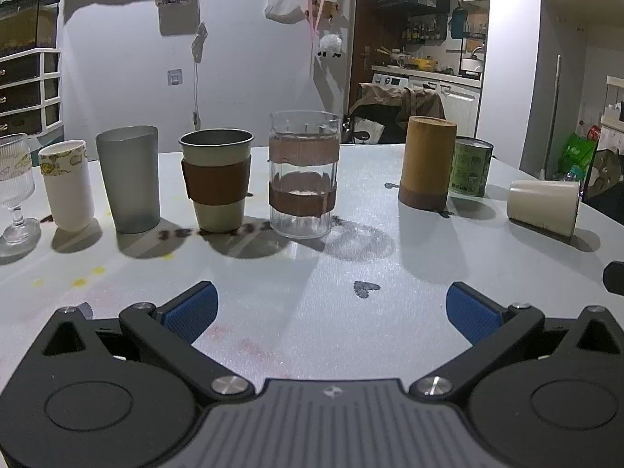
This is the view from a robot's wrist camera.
From this view, does the sleeved cup located at (216, 185) appear narrower than 9 cm?
A) Yes
B) No
A) Yes
If you use the sleeved cup located at (216, 185) as a reference, is the white cup located at (67, 185) on the left or the right in the photo?
A) right
B) left
B) left
Identify the direction, left or right, in which the grey tumbler must move to be horizontally centred in the picture.
A) right
B) left
A) right
